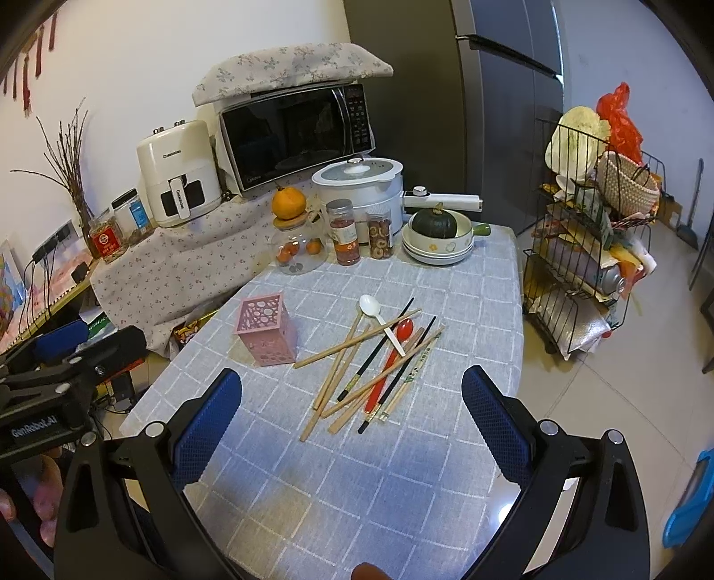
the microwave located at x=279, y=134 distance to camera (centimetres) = 64.7
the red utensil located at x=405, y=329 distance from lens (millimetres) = 470
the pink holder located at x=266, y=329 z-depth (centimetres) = 38.3
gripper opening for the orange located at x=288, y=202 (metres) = 0.077
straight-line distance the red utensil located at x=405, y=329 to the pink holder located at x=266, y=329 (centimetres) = 23.3
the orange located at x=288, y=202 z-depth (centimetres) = 56.4
